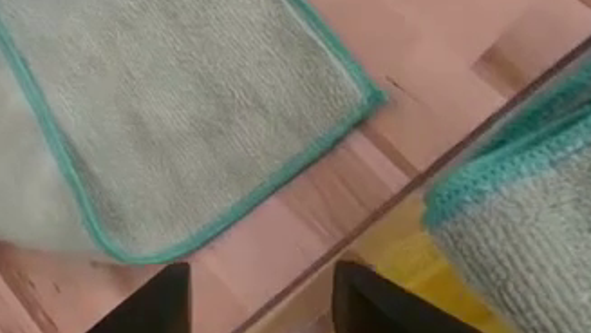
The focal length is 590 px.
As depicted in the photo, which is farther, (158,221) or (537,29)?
(158,221)

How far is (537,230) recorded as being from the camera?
0.148 meters

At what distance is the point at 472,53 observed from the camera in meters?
0.248

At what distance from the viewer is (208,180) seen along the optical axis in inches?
10.47

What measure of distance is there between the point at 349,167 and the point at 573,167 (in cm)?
11.1

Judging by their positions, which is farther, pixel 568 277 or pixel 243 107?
pixel 243 107

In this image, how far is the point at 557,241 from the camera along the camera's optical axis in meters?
0.147

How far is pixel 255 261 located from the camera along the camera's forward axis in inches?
10.13

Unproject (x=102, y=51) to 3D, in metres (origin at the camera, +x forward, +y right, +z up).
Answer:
(0.285, -0.097, 0.058)

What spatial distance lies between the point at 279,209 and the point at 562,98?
130 millimetres

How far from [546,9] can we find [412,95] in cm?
5.8

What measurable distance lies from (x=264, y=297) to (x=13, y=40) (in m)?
0.191

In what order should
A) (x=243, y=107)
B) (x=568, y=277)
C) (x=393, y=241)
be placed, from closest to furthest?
(x=568, y=277) → (x=393, y=241) → (x=243, y=107)

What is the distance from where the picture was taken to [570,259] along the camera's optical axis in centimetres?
14.5

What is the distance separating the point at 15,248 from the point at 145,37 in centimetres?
12.8

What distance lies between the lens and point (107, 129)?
0.280 meters

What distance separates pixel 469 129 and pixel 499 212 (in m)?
0.098

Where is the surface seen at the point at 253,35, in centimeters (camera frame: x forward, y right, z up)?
(26.9, -2.0, 5.9)

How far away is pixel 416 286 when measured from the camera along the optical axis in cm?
19.8

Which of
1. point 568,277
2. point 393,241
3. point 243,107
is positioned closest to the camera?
point 568,277

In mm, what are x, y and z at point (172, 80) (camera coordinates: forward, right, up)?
(275, -59, 41)

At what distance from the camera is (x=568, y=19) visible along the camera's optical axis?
0.241 metres

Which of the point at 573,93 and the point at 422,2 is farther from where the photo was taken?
the point at 422,2
